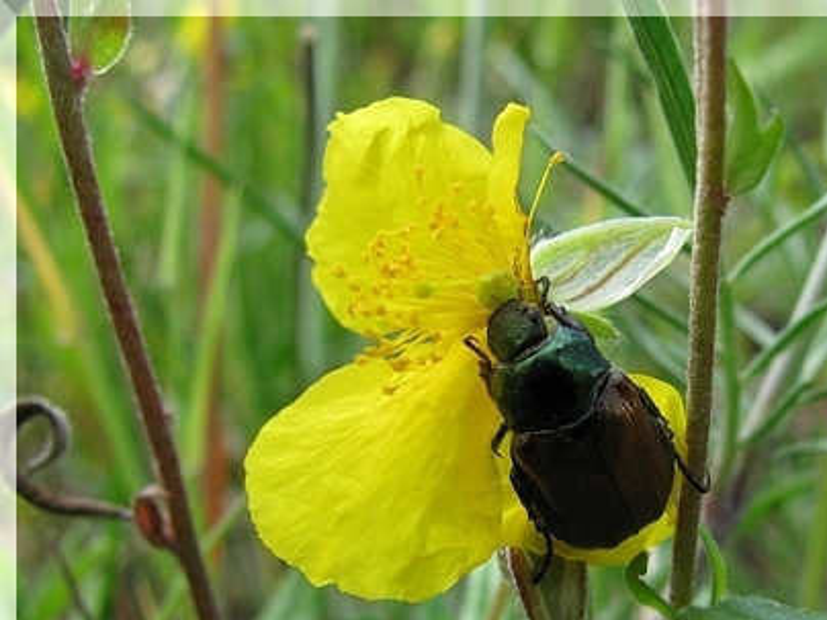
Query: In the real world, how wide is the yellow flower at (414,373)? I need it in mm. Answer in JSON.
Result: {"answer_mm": 19}
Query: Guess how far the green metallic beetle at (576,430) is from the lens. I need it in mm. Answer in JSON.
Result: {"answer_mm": 69}
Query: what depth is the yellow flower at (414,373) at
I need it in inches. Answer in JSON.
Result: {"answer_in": 2.8}
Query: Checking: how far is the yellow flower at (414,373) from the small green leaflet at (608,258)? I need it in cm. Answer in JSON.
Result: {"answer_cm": 0.9}
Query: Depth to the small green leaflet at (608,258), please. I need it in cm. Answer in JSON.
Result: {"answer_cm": 7.0}
